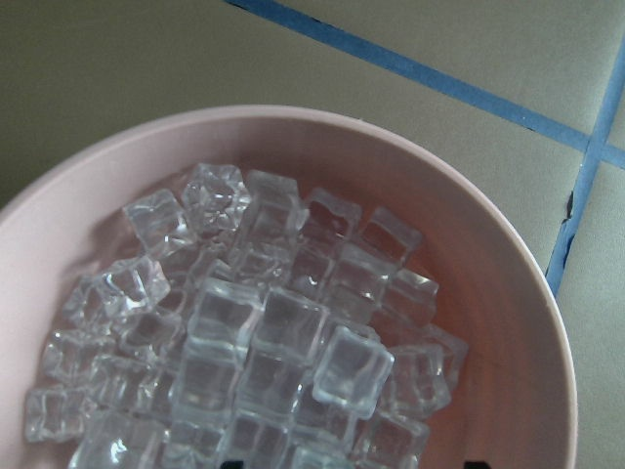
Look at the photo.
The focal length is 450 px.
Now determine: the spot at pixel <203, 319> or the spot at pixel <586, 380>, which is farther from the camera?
The spot at pixel <586, 380>
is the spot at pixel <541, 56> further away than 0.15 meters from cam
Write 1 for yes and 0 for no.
1
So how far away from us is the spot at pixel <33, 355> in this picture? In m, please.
0.170 meters
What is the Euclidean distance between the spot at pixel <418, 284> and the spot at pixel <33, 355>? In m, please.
0.153 meters
